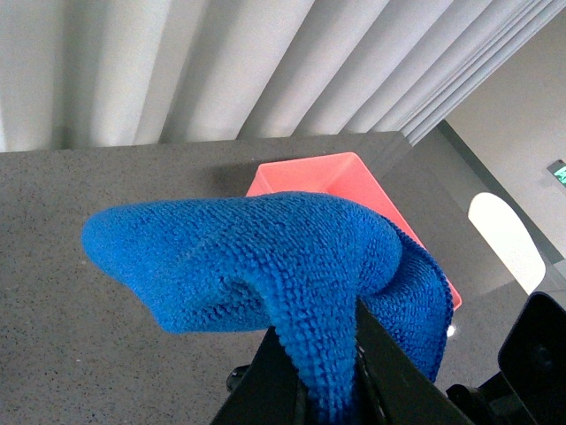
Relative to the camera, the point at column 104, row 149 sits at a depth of 21.3 inches.
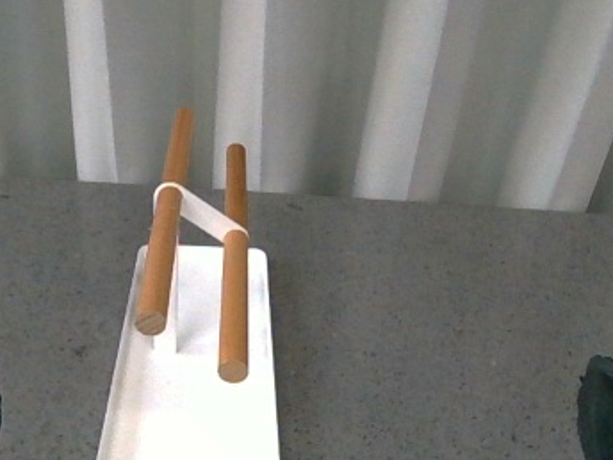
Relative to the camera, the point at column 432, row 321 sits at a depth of 22.2 inches.
